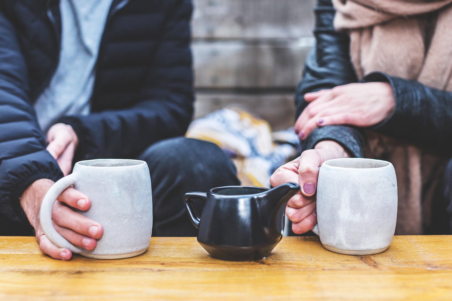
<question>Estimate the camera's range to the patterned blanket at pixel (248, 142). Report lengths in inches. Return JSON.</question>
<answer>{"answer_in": 58}</answer>
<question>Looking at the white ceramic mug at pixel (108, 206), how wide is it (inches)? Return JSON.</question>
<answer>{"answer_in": 5}</answer>
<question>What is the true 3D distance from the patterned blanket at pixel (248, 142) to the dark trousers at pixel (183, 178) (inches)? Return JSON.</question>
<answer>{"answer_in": 20}</answer>
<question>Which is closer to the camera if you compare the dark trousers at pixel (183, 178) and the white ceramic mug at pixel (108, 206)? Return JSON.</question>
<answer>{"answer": "white ceramic mug"}</answer>
